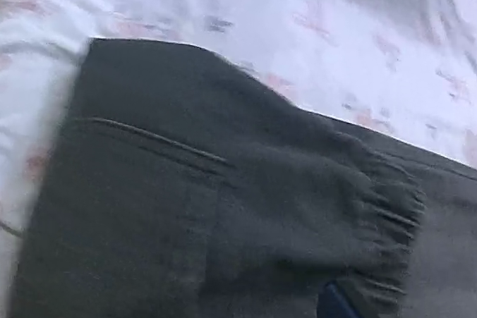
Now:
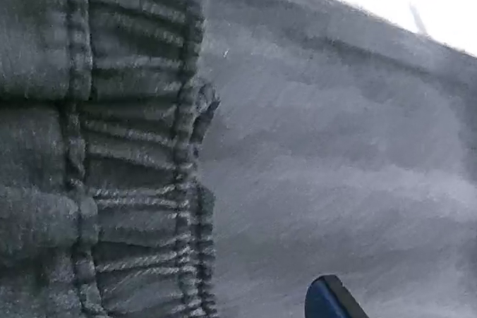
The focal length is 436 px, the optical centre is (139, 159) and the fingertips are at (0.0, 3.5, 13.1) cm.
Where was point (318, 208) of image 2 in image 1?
out of view
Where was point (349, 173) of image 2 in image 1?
[460, 295]
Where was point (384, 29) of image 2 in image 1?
out of view
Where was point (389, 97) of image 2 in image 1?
out of view
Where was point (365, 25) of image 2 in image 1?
out of view
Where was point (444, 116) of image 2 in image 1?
out of view
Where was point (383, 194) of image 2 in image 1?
out of view
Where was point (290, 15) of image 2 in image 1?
[436, 183]
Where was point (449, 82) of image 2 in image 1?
out of view
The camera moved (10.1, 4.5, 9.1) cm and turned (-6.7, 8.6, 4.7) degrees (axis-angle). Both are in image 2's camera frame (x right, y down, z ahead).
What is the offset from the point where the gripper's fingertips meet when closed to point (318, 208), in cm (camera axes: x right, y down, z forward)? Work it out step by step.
In image 1: out of view, so can't triangulate
Estimated depth ≈ 18.5 cm
Right of the camera ≈ 8.1 cm
Down from the camera ≈ 2.2 cm
Offset = (right, down, depth) - fingertips = (8.1, 2.2, 18.5) - (0.0, 3.5, 13.1) = (8.1, -1.3, 5.4) cm
Between the fingers? no
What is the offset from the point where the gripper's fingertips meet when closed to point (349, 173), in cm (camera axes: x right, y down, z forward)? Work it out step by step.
In image 1: (460, 295)
Lens distortion: too large to triangulate
Estimated depth ≈ 19.8 cm
Right of the camera ≈ 10.4 cm
Down from the camera ≈ 0.7 cm
Offset = (right, down, depth) - fingertips = (10.4, 0.7, 19.8) - (0.0, 3.5, 13.1) = (10.4, -2.8, 6.7) cm
Between the fingers? no
